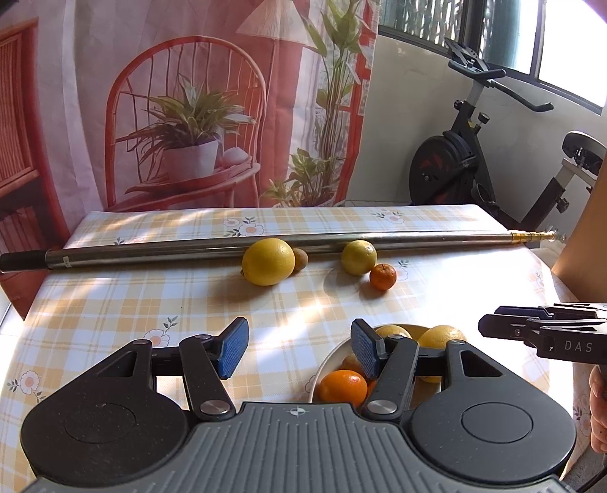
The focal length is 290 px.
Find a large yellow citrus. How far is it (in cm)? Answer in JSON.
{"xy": [268, 261], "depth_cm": 31.4}
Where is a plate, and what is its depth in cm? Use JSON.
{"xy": [424, 391], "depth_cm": 23.2}
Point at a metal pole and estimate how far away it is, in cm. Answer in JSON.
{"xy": [205, 248], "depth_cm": 35.1}
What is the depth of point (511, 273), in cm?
41.0
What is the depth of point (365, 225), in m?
0.48
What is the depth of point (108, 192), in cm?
48.1
